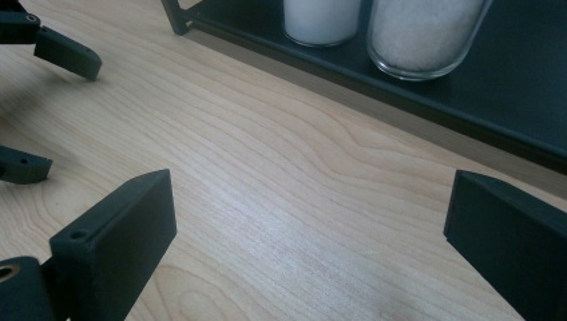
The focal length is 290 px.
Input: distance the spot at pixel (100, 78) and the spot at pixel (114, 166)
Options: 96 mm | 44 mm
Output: 96 mm
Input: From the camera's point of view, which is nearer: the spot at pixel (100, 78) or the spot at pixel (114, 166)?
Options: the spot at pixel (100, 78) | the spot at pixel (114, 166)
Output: the spot at pixel (114, 166)
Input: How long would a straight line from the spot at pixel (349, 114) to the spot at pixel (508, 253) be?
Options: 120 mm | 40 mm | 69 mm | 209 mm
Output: 120 mm
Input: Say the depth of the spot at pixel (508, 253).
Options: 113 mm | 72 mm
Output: 72 mm
